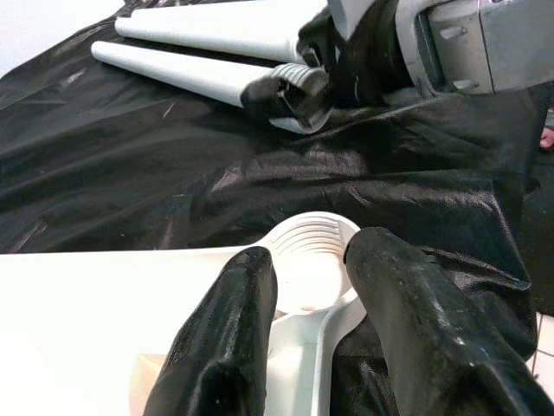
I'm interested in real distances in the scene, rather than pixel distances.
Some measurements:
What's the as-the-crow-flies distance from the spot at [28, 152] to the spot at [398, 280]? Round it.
39 centimeters
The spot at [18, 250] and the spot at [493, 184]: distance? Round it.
32 centimeters
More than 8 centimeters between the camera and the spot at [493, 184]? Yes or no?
Yes
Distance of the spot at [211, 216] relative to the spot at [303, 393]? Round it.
12 centimeters
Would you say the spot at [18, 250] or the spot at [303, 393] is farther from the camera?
The spot at [18, 250]
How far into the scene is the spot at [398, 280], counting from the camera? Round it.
7 centimeters
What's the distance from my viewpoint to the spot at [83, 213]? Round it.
26 centimeters
